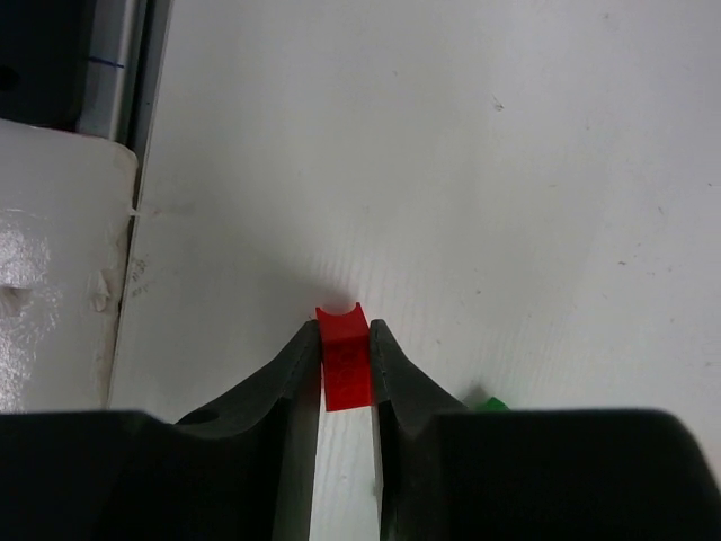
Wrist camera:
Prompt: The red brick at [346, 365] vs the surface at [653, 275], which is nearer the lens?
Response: That would be the red brick at [346, 365].

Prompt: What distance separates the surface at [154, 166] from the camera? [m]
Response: The depth is 0.135 m.

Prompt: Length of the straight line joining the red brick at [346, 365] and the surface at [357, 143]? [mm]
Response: I'd say 75 mm.

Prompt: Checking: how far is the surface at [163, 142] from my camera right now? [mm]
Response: It's about 134 mm away.

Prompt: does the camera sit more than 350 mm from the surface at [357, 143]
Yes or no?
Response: No.

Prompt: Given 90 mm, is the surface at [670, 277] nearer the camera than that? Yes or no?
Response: No.

